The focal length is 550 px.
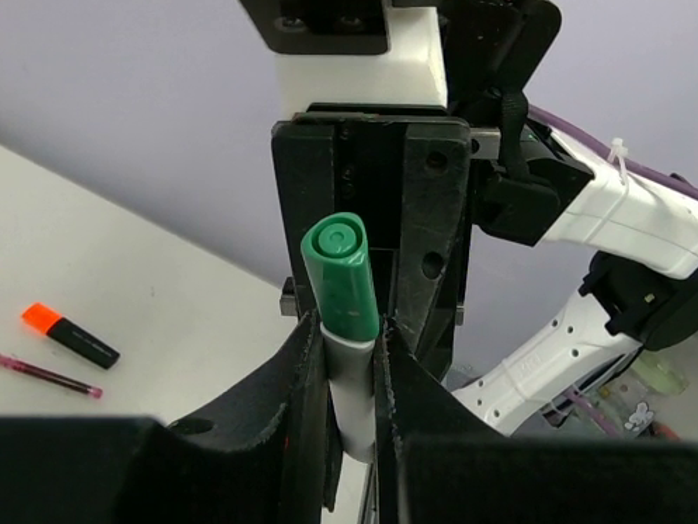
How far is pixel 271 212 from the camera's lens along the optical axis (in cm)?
82.1

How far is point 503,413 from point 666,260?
232 millimetres

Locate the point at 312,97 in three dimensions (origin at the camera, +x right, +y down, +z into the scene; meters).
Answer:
(-0.013, -0.057, 0.193)

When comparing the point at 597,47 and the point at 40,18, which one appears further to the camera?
the point at 40,18

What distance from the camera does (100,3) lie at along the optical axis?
70.1 cm

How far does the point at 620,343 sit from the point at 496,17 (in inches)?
13.74

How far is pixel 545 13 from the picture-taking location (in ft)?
0.772

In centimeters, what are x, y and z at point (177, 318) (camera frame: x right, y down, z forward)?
(-21.6, 7.1, 70.6)

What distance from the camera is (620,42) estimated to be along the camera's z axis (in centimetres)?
63.3

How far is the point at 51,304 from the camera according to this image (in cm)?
63.7

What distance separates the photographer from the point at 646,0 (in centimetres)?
60.6

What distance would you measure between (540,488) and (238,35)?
74.2cm

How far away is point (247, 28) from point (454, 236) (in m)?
0.598

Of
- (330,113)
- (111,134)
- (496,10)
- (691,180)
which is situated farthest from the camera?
(111,134)

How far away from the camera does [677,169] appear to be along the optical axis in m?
0.699

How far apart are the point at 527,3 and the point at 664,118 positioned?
556mm

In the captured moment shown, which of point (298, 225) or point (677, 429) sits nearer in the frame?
point (298, 225)

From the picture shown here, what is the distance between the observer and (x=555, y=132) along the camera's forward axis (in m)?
0.341

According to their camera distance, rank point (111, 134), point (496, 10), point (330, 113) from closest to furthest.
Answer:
1. point (330, 113)
2. point (496, 10)
3. point (111, 134)

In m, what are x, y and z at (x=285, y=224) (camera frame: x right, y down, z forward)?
(-0.022, -0.013, 0.191)

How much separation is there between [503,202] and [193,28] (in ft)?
1.851

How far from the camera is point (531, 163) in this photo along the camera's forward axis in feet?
0.926

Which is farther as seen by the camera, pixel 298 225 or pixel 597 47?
pixel 597 47
